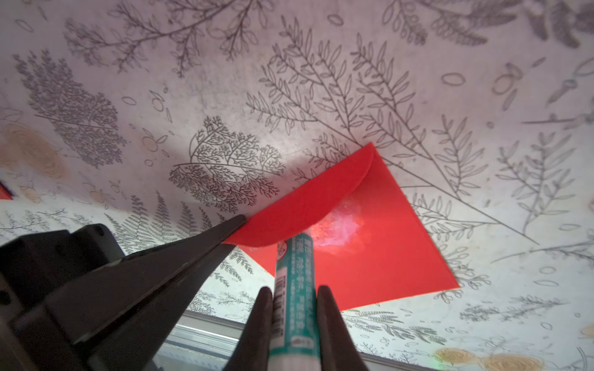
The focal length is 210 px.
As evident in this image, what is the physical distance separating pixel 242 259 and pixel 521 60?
6.42 inches

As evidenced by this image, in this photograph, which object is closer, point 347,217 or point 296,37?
point 296,37

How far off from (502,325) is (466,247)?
7.9cm

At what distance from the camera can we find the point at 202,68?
8.4 cm

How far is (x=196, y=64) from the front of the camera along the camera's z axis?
84mm

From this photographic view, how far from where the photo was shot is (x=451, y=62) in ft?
0.227

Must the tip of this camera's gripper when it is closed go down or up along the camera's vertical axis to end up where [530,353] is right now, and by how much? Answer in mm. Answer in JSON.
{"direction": "down", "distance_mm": 64}

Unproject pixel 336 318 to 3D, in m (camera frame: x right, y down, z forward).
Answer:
(0.016, 0.046, 0.075)

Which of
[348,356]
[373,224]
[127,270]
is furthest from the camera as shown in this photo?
[373,224]

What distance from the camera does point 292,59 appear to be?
77 millimetres

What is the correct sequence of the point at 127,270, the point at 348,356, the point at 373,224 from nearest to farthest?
the point at 348,356, the point at 127,270, the point at 373,224

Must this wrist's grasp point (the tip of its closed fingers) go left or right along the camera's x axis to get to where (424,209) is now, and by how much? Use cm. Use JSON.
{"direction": "right", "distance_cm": 6.3}

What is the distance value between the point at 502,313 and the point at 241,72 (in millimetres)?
199

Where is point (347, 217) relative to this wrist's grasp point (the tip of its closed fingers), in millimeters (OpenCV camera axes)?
(29, -33, 16)

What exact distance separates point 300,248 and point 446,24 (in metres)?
0.090

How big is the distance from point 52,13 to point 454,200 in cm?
18.4

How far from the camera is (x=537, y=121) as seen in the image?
0.074 meters

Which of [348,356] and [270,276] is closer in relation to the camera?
[348,356]

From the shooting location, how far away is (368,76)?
0.248 feet

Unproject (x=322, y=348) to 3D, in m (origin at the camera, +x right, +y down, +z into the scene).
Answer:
(0.010, 0.052, 0.070)

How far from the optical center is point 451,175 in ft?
0.295

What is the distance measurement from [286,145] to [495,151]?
0.276 ft

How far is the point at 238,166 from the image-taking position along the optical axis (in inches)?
4.22

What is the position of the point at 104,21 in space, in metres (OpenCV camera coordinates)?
(-0.074, -0.058, 0.081)

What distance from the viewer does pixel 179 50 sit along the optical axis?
82 millimetres

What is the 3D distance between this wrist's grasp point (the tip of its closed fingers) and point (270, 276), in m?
0.063

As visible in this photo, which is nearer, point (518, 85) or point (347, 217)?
point (518, 85)
